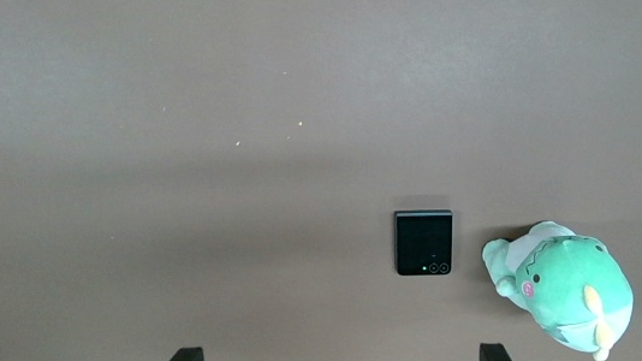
Find a phone and give the pixel. (423, 242)
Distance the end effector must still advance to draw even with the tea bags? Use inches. Not found.
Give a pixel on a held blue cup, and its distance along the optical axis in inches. No held blue cup in view.
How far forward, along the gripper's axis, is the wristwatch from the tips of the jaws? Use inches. Wristwatch not found.
